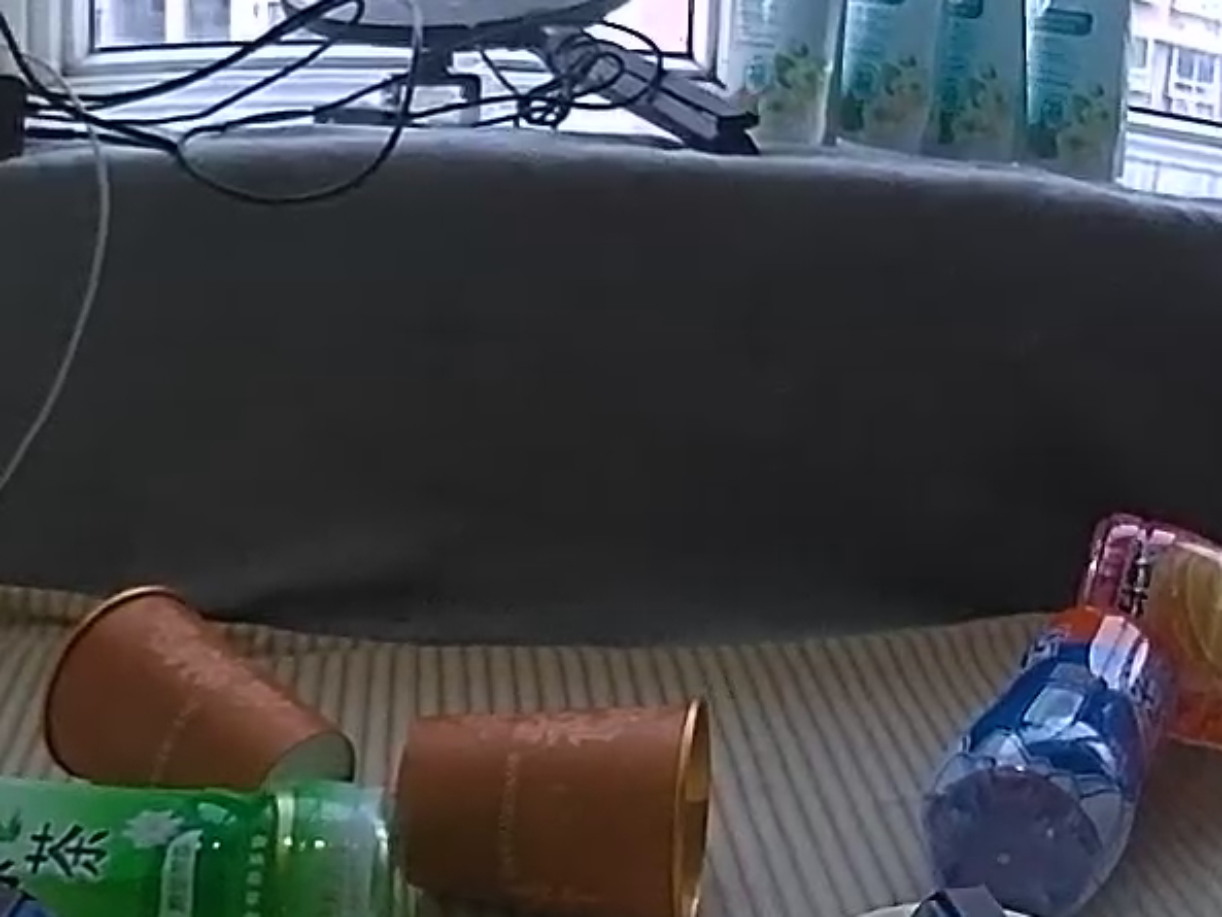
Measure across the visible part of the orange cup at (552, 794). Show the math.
Actual size ≈ 5.9 cm
Edges: (552, 711), (552, 915)
Apparent size = 915 - 711 = 204 px
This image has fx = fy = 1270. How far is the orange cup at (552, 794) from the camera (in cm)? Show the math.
Depth = focal length × actual size / apparent size = 1270 × 5.9 / 204 = 36.7 cm
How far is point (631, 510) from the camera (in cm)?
57.7
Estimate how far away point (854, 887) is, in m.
0.391
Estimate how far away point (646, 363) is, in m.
0.553
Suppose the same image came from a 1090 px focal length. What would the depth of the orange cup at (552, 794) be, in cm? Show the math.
Depth = focal length × actual size / apparent size = 1090 × 5.9 / 204 = 31.5 cm
